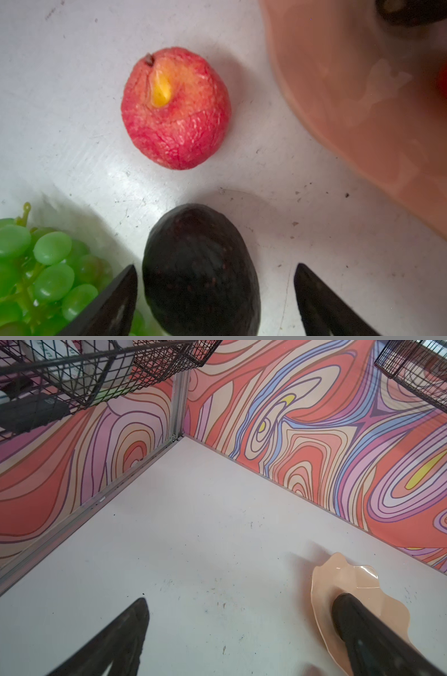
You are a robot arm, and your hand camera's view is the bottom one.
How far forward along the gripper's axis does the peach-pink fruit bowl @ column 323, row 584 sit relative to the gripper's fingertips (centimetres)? 25.4 cm.
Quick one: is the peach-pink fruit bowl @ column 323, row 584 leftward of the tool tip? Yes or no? No.
